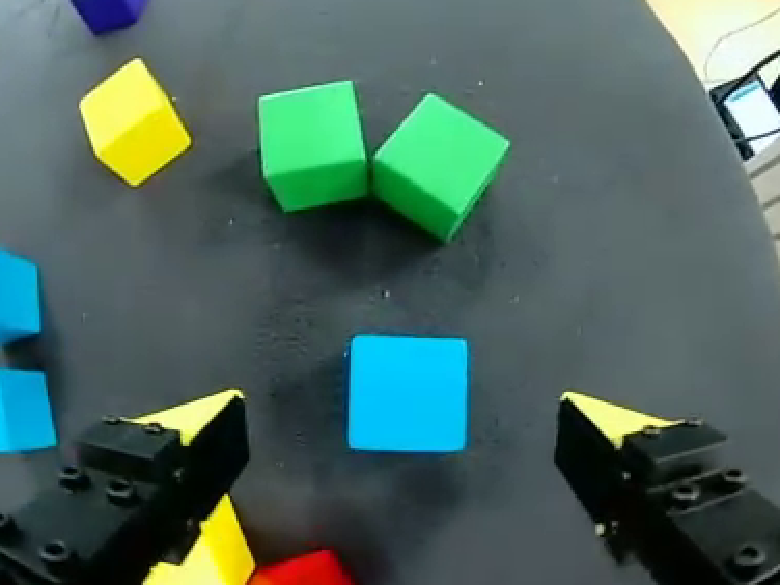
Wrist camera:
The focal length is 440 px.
The breadth of the blue cube is about 3.1 centimetres.
The distance between the lens and the blue cube is 10.6 centimetres.
